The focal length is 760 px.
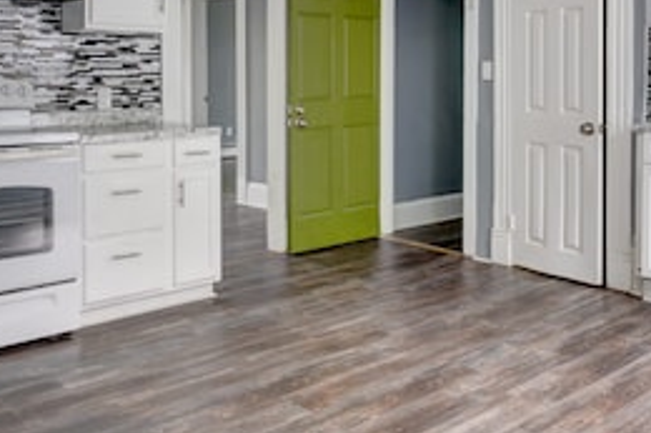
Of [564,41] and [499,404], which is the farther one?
[564,41]

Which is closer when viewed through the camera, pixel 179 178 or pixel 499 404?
pixel 499 404

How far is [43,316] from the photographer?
3.51m

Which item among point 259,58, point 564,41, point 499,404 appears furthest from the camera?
point 259,58

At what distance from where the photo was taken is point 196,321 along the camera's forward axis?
3.84 meters

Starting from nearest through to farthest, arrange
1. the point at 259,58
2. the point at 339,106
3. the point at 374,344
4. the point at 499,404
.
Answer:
the point at 499,404, the point at 374,344, the point at 339,106, the point at 259,58

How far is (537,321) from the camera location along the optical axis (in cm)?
380

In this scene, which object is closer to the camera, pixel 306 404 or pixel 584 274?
pixel 306 404

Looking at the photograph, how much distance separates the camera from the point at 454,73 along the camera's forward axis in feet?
21.2

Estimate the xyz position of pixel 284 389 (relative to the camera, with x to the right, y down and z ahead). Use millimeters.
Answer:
(-153, 640, 3039)

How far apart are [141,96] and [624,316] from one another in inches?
114

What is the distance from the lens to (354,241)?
555cm

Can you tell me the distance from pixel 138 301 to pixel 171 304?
0.62ft

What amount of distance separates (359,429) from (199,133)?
6.38ft

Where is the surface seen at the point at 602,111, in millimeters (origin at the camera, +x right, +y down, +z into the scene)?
(1592, -614, 4259)

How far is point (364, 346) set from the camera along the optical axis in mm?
3468

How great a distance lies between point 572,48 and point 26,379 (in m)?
3.33

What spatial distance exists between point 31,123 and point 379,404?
7.64 ft

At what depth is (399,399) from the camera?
2932 mm

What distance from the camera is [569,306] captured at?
4044mm

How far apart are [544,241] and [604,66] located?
1.13 metres

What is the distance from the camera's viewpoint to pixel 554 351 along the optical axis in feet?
11.2

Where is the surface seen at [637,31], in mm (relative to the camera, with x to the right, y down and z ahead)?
(1737, -1035, 4054)
